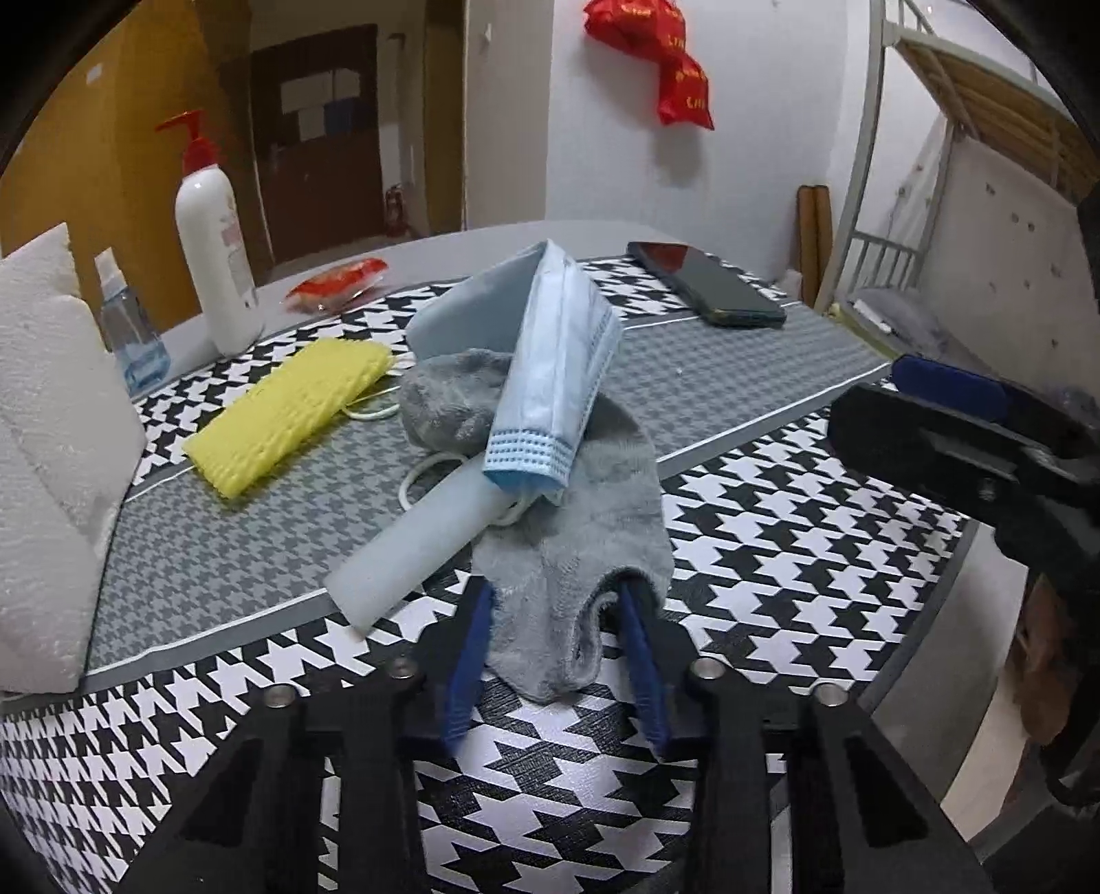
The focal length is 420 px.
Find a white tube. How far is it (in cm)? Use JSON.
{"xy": [413, 551], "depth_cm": 12.7}
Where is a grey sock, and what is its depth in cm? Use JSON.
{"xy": [585, 523], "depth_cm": 13.8}
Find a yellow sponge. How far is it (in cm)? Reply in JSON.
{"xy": [289, 413], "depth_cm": 16.8}
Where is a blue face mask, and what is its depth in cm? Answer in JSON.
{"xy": [551, 386], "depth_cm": 12.2}
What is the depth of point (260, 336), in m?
0.257
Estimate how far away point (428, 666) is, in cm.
8.0
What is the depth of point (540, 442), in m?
0.119
